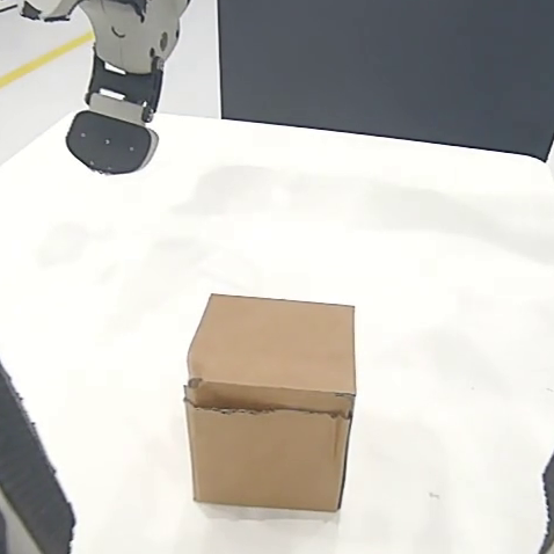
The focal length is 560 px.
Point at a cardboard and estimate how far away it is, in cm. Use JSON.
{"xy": [269, 391], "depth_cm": 23.9}
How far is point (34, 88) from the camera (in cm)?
264.6
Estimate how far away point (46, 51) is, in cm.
310.5
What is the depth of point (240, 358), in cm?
24.8
